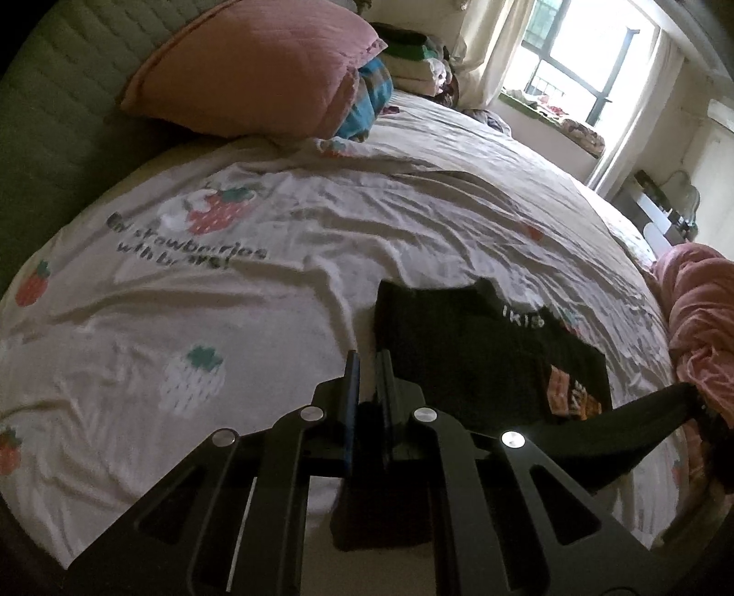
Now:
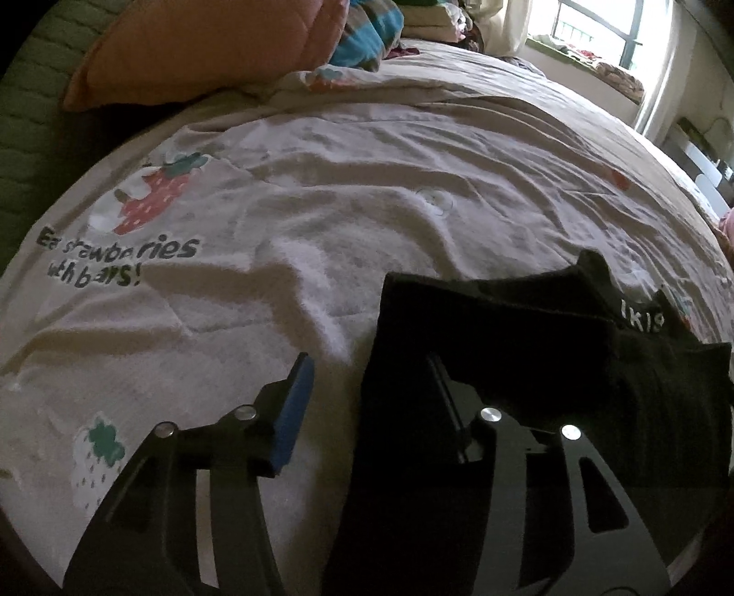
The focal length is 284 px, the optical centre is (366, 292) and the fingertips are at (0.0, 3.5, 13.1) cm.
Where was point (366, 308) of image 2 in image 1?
[359, 294]
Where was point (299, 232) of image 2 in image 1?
[325, 254]
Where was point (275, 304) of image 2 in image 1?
[316, 288]
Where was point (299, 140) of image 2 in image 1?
[317, 195]
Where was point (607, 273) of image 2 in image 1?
[494, 291]
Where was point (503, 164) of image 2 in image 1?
[440, 224]
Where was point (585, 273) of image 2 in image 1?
[478, 290]
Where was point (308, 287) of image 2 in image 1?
[333, 282]
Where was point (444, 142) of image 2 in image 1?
[405, 207]
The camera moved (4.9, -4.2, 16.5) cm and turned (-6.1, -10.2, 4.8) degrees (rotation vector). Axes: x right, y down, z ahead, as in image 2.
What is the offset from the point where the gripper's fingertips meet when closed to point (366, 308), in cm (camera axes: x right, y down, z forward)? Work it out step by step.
In image 1: (359, 294)
Lens distortion: small
Corrected for the turn = (359, 294) rotated by (6.1, 10.2, -4.8) degrees = (409, 262)
Disparity in y = 262 - 308 = -46 px
Pixels from centre = 262 - 292 = -30 px
Depth = (focal length * move down - pixels from centre * move ahead) / disparity = (284 * (-4.2) - (-30) * 16.5) / (-46) = (-1192.8 - (-495)) / (-46) = -697.8 / (-46) = 15.2 cm
Right of the camera = (x - centre x) * depth / focal length = (366 - 366) * 15.2 / 284 = 0.0 cm
Down from the camera = (y - centre y) * depth / focal length = (308 - 292) * 15.2 / 284 = 0.9 cm
From the fingertips = (right, down, depth) - fingertips = (0.0, 0.9, 15.2) - (0.0, 3.5, 13.1) = (0.0, -2.6, 2.1) cm
Between the fingers? no
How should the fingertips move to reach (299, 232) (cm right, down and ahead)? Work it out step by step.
In image 1: (325, 254)
Lens distortion: small
Corrected for the turn = (325, 254) rotated by (6.1, 10.2, -4.8) degrees = (371, 225)
Disparity in x = 371 - 299 = 72 px
Pixels from centre = 371 - 366 = 5 px
Depth = (focal length * move right - pixels from centre * move ahead) / disparity = (284 * 4.9 - 5 * 16.5) / 72 = (1391.6 - 82.5) / 72 = 1309.1 / 72 = 18.2 cm
Right of the camera ~ -4.4 cm
Down from the camera ~ -4.0 cm
From the fingertips = (right, down, depth) - fingertips = (-4.4, -4.0, 18.2) - (0.0, 3.5, 13.1) = (-4.4, -7.5, 5.1) cm
Between the fingers? no
